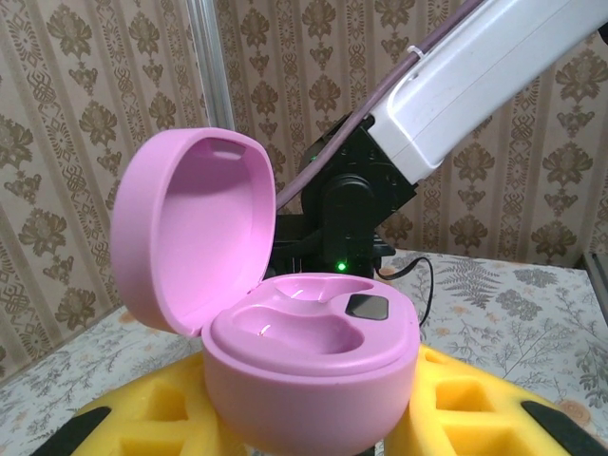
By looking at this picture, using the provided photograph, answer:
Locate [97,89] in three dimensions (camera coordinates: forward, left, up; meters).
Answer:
(0.601, 0.344, 0.228)

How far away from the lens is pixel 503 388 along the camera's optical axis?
66mm

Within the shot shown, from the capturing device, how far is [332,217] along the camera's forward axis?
0.734 ft

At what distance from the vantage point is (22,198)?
51.9 centimetres

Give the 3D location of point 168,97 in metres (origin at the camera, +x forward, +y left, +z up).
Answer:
(0.733, 0.276, 0.261)

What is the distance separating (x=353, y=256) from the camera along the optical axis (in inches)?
9.39

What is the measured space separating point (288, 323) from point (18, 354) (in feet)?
2.09

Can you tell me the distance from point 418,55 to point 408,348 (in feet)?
0.69

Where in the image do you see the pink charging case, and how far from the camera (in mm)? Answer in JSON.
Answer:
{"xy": [313, 371], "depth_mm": 53}

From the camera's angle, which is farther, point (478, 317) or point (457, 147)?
point (457, 147)

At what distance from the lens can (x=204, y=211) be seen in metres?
0.09

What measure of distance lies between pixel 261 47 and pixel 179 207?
76.5cm

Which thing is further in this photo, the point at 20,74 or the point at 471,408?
the point at 20,74

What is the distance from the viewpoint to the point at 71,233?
58.5cm

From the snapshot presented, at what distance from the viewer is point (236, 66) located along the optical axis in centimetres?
79.4

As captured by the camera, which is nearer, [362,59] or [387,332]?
[387,332]

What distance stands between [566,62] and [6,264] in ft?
2.83

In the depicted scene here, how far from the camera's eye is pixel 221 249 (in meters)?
0.10
